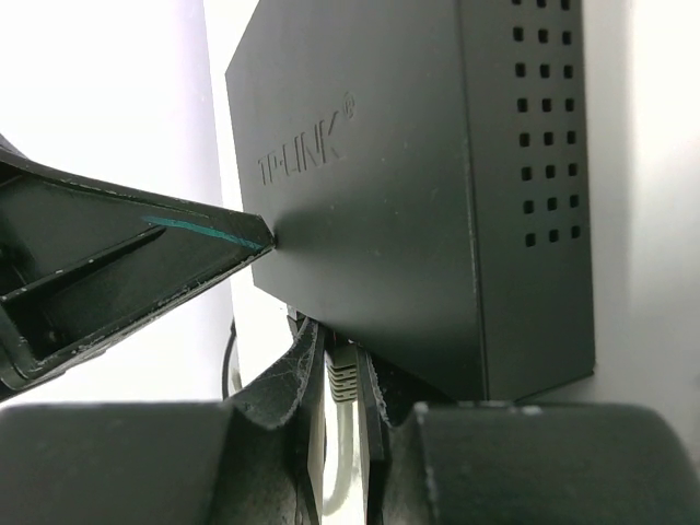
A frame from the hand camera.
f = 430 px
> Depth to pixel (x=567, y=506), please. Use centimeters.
2.9 centimeters
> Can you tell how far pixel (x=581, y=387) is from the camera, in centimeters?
7.6 centimeters
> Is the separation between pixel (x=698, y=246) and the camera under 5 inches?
yep
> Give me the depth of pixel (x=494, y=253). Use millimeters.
62 millimeters
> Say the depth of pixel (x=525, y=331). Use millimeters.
66 millimeters
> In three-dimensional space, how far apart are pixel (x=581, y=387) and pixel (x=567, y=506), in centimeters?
5.5 centimeters
